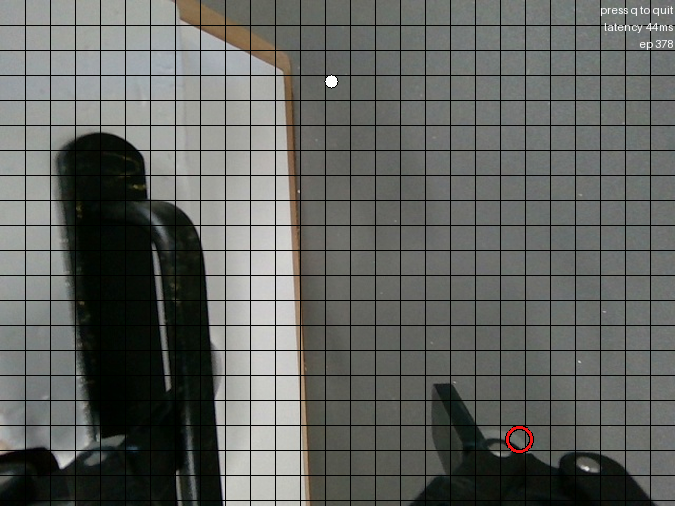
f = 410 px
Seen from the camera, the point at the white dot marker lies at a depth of 26.2 centimeters.
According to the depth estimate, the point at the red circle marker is 25.1 centimeters from the camera.
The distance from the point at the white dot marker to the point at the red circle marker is 25.4 centimeters.
